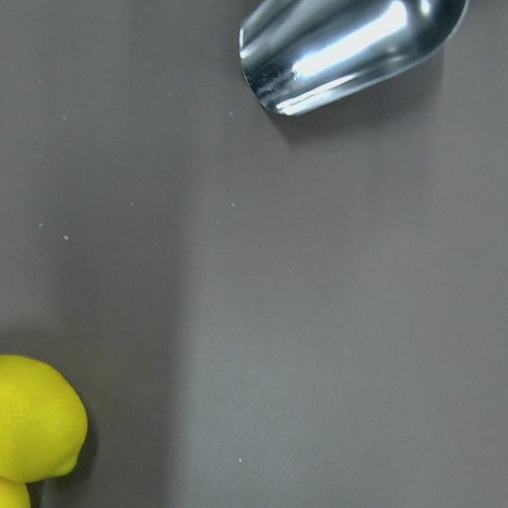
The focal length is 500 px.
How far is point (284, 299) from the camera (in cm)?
35.2
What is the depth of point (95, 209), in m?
0.35
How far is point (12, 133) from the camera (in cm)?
35.0
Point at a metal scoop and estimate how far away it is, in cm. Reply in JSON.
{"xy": [318, 43], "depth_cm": 32.4}
